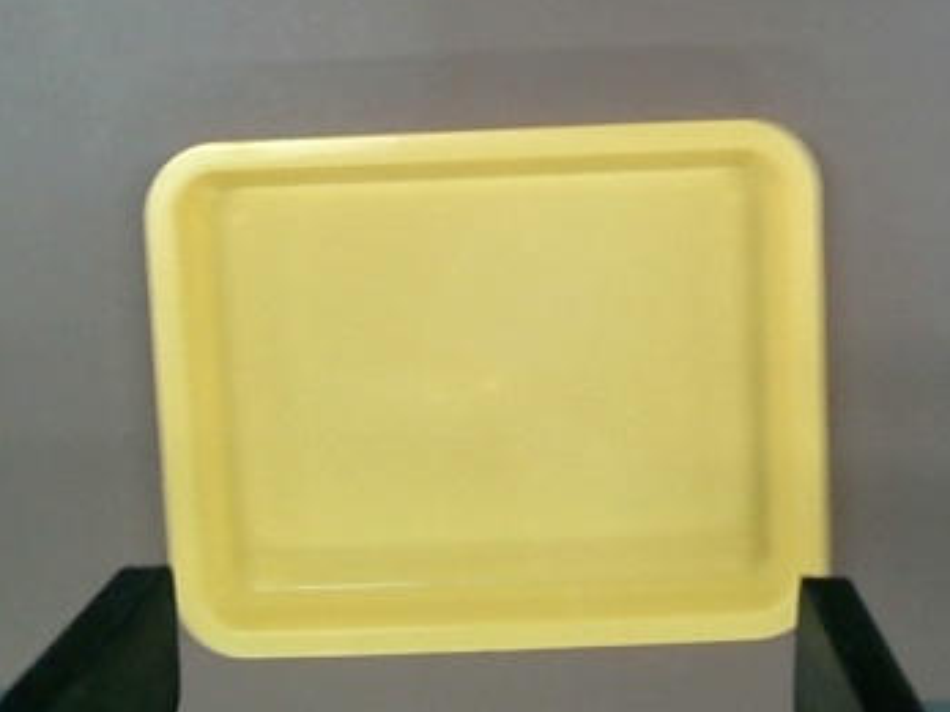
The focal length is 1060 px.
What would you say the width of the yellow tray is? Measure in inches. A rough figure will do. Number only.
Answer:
13
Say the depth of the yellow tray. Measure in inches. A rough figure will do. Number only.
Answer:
22
